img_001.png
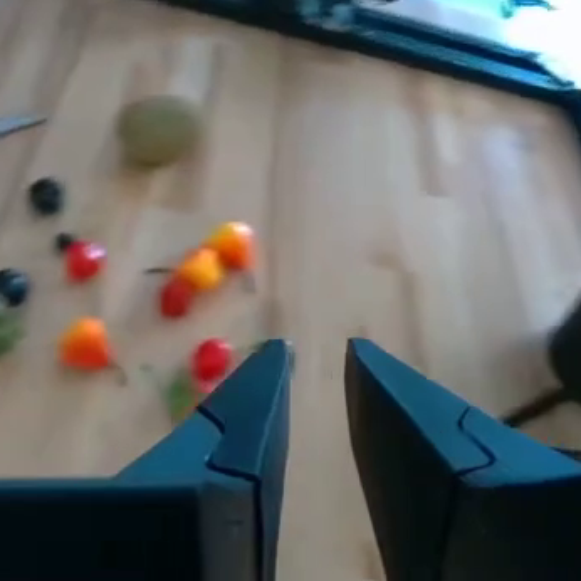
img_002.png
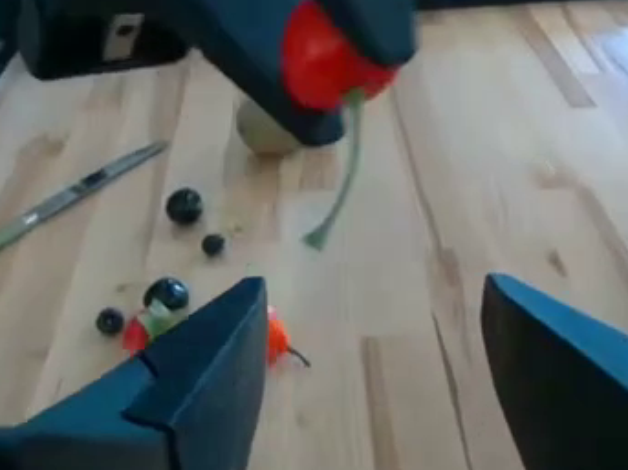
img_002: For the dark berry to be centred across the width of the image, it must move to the right.
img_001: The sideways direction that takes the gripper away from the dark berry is right.
